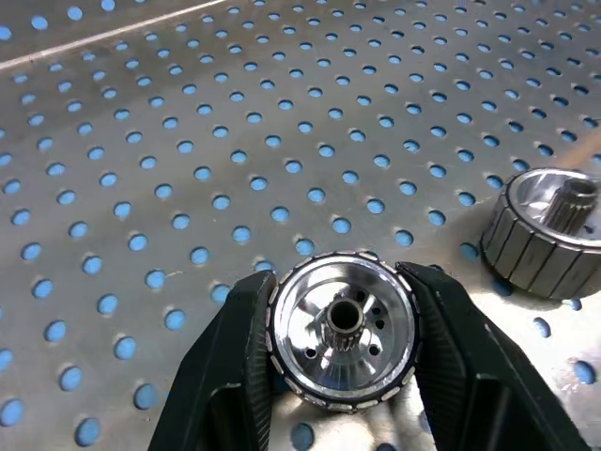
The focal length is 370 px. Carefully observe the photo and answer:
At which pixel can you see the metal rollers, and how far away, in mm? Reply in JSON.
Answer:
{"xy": [344, 348], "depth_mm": 91}

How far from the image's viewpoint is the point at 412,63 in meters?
0.182

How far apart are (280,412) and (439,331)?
45mm

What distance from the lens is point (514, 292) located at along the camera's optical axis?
0.120m

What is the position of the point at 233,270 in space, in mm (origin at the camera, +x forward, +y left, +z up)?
(120, 22, -14)

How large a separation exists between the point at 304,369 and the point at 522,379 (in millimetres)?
47

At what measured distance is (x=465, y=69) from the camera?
18.2 cm

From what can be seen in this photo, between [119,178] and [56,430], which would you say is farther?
[119,178]

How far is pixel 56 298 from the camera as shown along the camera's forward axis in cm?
11.6

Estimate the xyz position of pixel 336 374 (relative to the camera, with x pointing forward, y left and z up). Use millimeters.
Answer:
(90, -9, -36)

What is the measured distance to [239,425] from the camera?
68 mm

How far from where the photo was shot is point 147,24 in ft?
0.626

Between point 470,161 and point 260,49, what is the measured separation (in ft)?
0.374

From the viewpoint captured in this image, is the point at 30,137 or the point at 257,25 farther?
the point at 257,25

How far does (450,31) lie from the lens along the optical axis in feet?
0.649

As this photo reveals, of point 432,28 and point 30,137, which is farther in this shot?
point 432,28

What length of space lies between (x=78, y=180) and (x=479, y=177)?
15.6 cm

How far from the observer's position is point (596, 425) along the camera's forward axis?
10.1 cm
